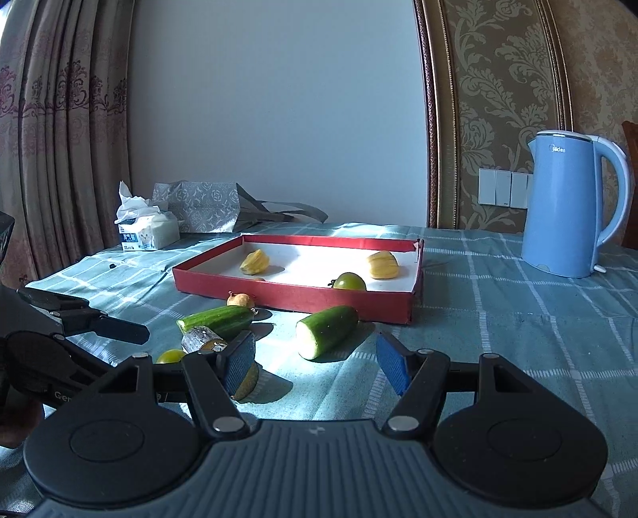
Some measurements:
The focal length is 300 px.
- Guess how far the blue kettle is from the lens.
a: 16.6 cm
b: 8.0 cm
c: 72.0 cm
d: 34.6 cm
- d: 34.6 cm
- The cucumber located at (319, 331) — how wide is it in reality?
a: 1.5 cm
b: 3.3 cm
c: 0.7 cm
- b: 3.3 cm
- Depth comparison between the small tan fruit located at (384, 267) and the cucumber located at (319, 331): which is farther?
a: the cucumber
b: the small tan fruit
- b: the small tan fruit
